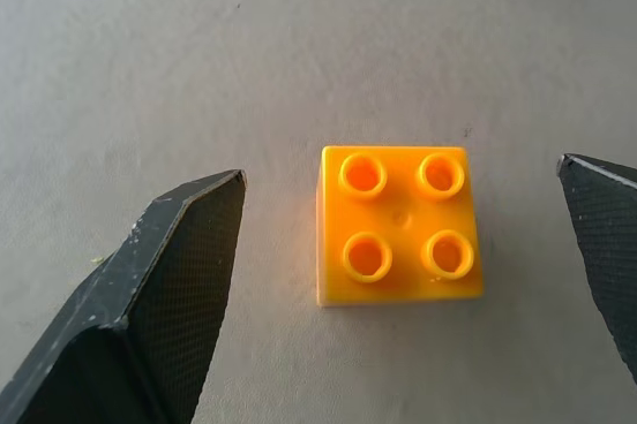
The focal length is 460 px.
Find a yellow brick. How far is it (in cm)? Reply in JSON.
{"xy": [397, 224], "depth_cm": 9.6}
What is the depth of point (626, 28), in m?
0.17
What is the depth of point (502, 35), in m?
0.16
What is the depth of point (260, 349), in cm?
11.3
